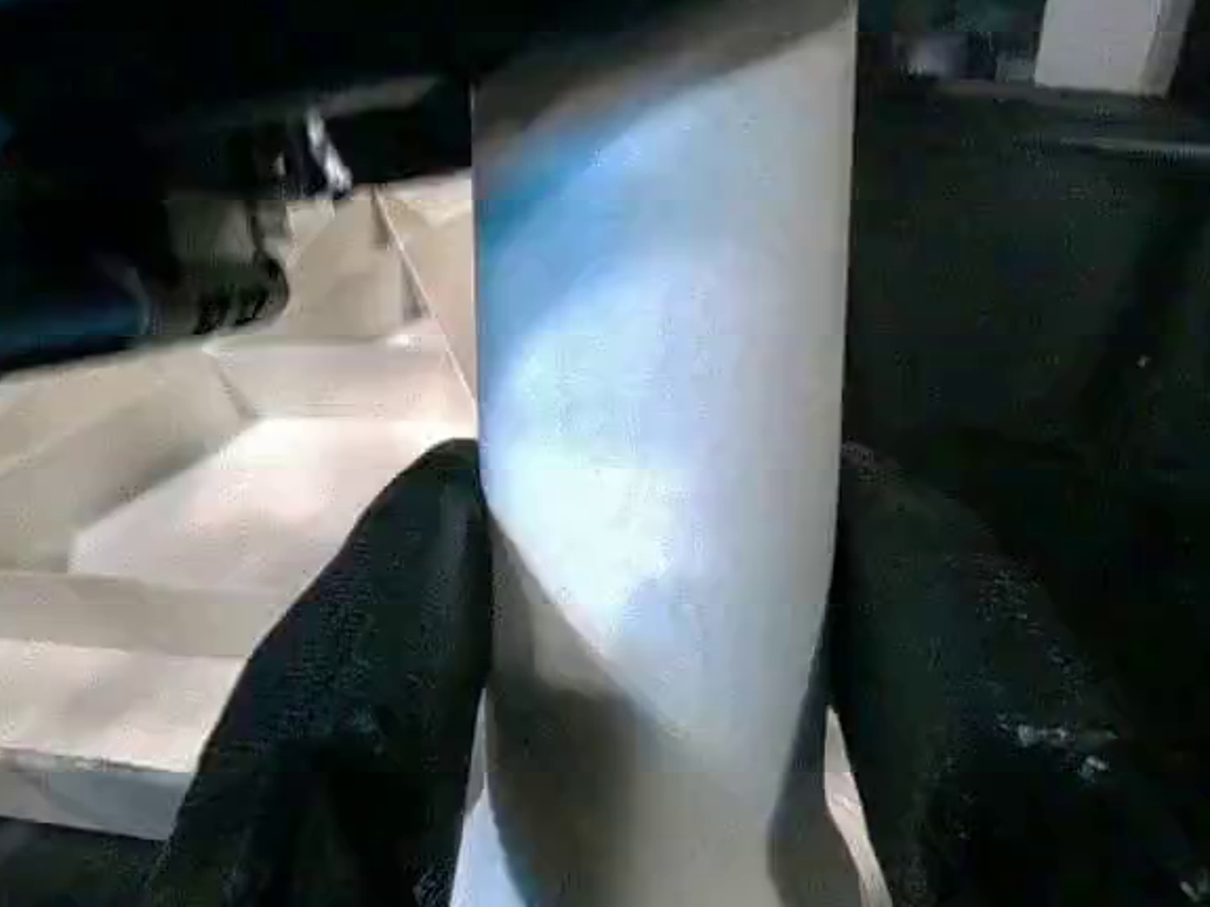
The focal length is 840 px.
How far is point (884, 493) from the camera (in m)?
0.089
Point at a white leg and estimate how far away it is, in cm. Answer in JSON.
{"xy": [666, 165], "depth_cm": 7.6}
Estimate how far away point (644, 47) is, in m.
0.074
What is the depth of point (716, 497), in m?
0.080
